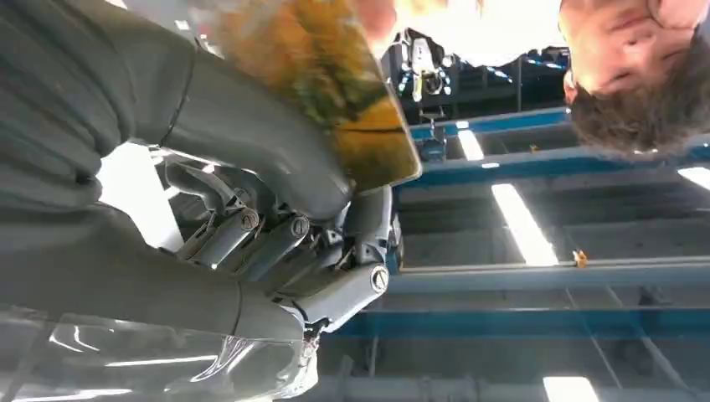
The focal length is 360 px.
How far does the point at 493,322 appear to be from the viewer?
1.957 meters

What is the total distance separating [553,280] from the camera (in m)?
2.051

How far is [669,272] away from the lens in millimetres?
1854

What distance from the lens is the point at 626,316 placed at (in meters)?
1.739

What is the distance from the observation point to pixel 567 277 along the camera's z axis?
2.024 m
